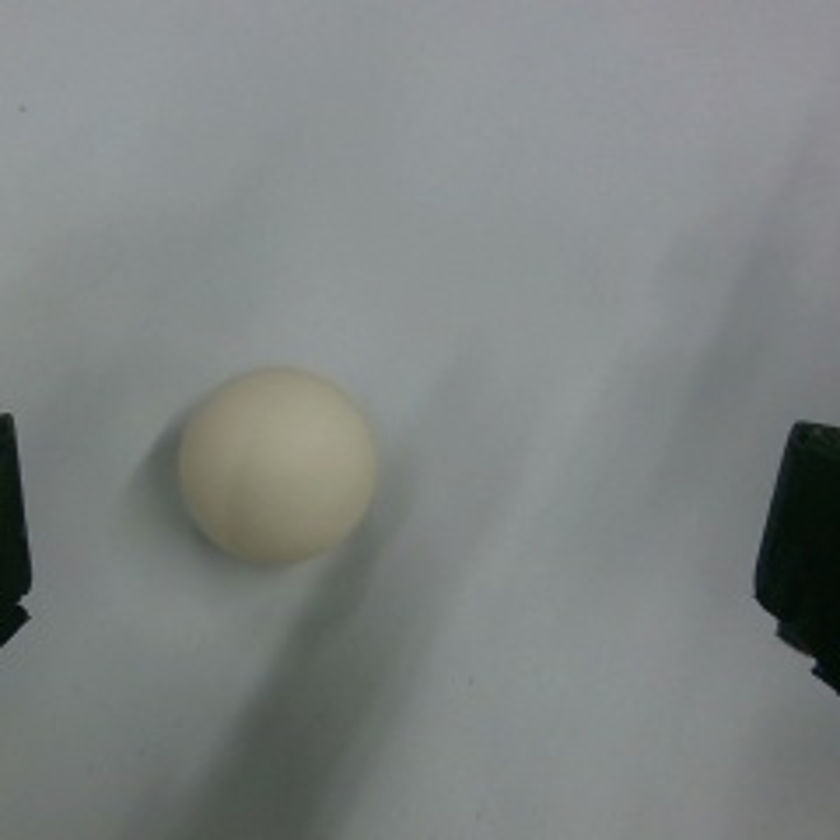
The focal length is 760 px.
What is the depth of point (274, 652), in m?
0.163
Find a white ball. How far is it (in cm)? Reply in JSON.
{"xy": [274, 467], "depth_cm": 13.8}
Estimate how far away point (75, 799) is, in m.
0.150
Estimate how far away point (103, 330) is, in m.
0.183
